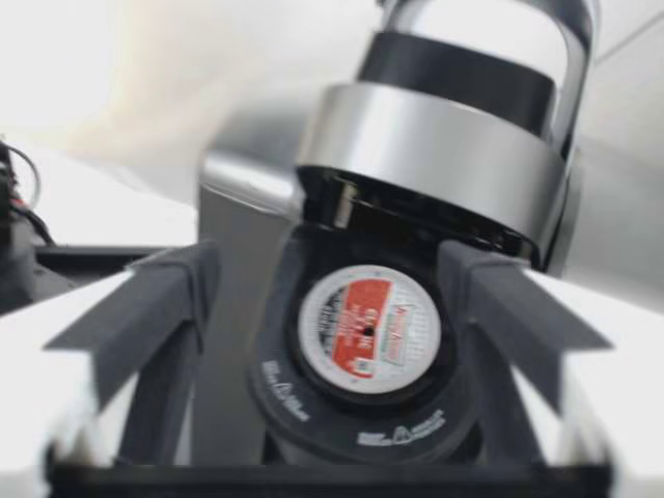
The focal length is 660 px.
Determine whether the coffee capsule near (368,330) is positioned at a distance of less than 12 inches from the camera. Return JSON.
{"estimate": true}
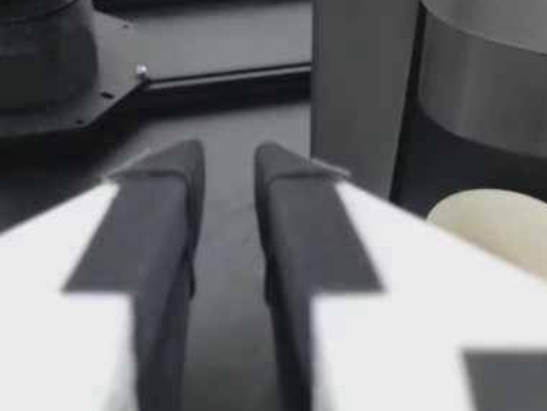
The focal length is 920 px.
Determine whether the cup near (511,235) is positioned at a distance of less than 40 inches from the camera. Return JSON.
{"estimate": true}
